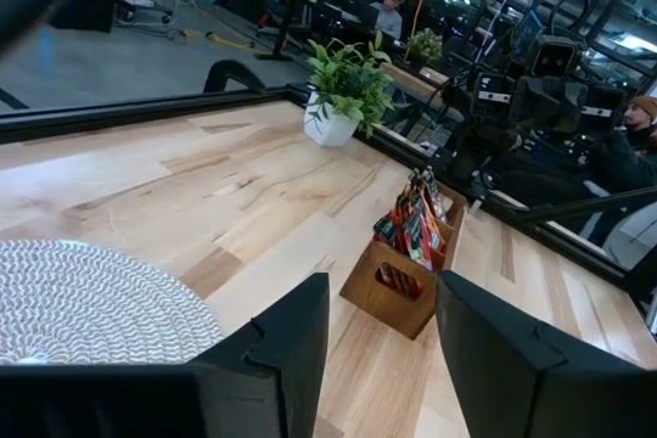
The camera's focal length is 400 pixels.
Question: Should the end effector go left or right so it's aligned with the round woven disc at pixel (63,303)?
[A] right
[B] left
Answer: B

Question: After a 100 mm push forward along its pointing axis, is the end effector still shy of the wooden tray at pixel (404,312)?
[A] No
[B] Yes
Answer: B

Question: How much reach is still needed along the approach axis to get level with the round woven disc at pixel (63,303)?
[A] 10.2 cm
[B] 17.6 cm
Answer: A

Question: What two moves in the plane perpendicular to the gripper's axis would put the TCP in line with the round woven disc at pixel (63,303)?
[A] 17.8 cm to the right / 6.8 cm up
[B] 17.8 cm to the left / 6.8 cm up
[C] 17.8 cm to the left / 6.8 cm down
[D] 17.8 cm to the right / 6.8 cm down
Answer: C

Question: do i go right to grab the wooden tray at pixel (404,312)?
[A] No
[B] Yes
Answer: B

